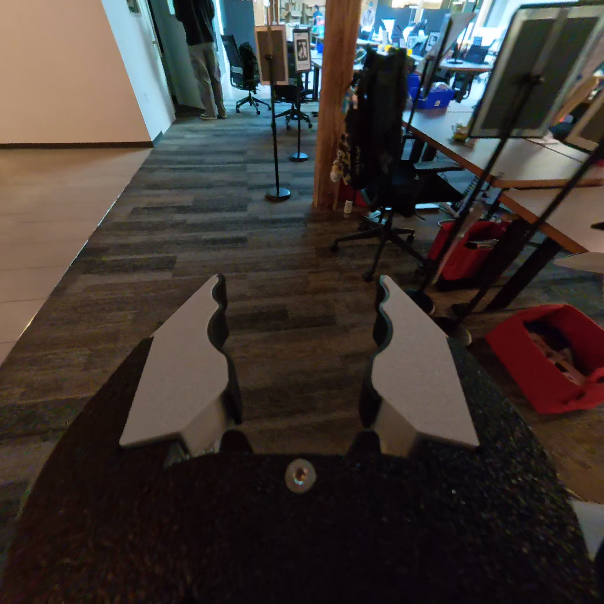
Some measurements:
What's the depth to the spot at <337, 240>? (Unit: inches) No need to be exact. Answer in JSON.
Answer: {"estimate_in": 74}
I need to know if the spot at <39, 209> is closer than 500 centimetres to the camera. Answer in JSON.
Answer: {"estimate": true}
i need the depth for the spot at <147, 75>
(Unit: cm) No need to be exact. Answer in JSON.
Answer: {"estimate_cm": 333}
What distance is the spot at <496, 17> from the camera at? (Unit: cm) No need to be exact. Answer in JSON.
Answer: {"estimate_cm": 478}
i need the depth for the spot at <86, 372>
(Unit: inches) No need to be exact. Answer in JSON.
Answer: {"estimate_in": 48}
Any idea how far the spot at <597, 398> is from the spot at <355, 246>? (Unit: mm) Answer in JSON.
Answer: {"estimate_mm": 1486}
